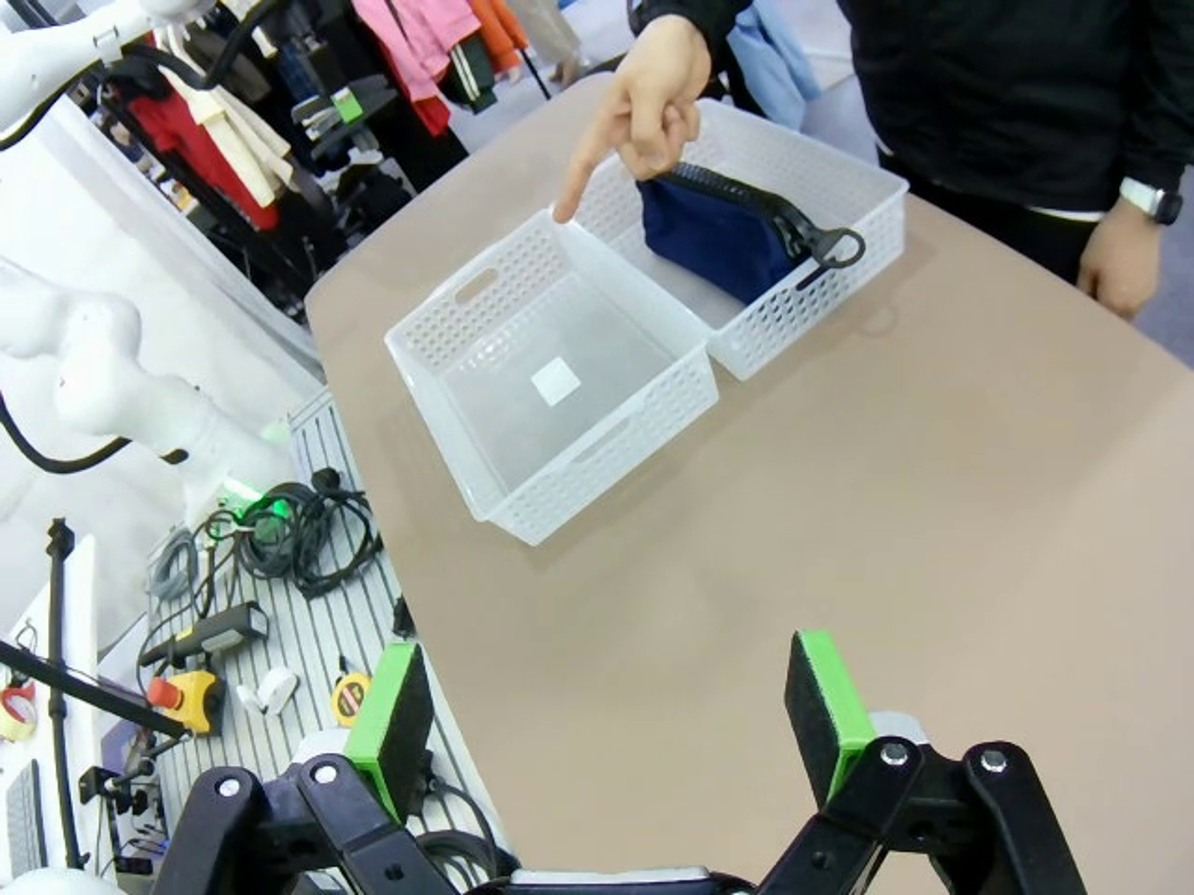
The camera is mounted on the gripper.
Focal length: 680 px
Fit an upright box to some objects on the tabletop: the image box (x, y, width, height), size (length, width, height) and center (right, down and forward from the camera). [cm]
- white plastic basket: [386, 213, 332, 331], [30.4, 22.4, 7.4], [-5.3, -8.0, 59.9] cm

